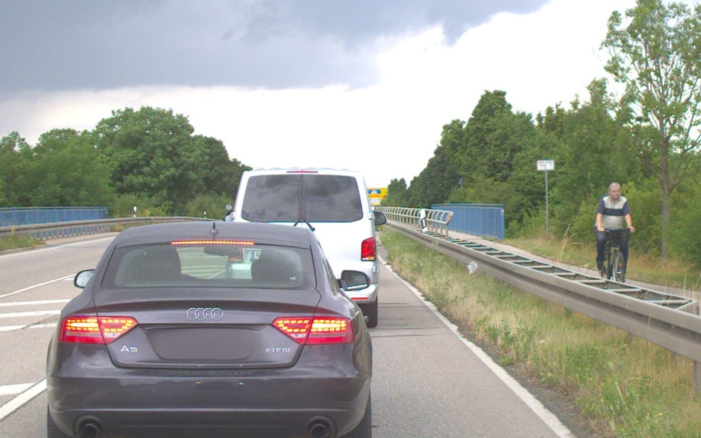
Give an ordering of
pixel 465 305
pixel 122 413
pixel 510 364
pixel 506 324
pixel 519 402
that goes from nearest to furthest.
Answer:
pixel 122 413, pixel 519 402, pixel 510 364, pixel 506 324, pixel 465 305

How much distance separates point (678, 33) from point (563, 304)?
19.6 meters

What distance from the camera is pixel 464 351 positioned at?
17.8 meters

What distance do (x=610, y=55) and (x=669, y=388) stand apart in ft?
93.0

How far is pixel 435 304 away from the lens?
26049 millimetres

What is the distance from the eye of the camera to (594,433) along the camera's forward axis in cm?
1136

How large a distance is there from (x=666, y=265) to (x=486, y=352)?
809 inches

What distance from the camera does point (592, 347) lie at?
50.8 ft

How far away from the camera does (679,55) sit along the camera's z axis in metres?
37.3

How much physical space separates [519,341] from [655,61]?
21870 mm

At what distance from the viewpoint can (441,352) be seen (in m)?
17.6

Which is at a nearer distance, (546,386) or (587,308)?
(546,386)

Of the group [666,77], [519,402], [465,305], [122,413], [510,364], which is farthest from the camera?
[666,77]

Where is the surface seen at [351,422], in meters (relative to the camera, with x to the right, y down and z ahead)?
(0.00, 1.05, 8.90)

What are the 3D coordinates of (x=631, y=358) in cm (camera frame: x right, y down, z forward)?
(234, 115, 1428)

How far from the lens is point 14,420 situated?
12.0 meters

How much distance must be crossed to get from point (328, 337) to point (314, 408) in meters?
0.38

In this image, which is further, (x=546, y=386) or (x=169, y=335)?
(x=546, y=386)

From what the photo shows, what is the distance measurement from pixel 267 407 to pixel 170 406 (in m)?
0.49

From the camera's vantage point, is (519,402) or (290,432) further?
(519,402)

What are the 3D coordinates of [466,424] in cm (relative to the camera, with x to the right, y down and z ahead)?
(81, 142, 1195)

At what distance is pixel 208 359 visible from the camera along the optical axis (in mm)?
8793

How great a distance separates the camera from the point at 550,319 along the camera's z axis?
18808 millimetres
